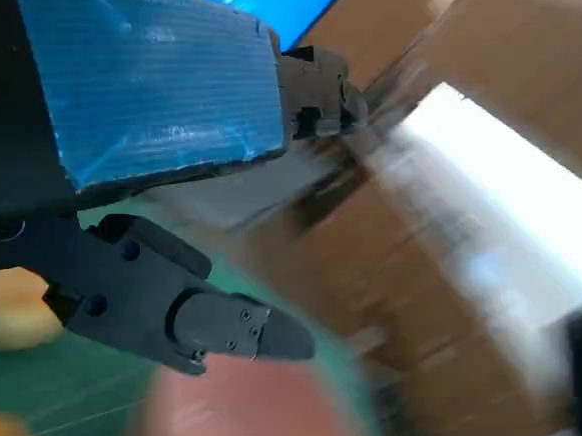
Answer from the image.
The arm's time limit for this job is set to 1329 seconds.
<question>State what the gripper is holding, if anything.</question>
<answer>Nothing visible</answer>
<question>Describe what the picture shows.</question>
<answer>A dark robot gripper with blue tape on it is seen close up over a blurry scene of green, pinkish-red, brown and white surfaces.</answer>
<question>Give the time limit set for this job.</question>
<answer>The time limit is 1329 seconds.</answer>
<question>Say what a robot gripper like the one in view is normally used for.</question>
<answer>Grasping and moving objects</answer>
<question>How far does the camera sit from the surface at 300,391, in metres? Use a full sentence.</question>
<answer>As far as I can tell, the surface at 300,391 is 0.4 meters from the camera.</answer>
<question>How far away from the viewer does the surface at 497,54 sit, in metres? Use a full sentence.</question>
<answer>The estimated depth of the surface at 497,54 from the camera is 2.7 meters.</answer>
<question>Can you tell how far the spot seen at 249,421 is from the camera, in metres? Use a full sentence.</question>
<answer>The spot seen at 249,421 has a depth from the camera of 0.3 meters.</answer>
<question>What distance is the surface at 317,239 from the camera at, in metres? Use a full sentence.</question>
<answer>The distance from the camera to the surface at 317,239 comes out to 2.9 meters.</answer>
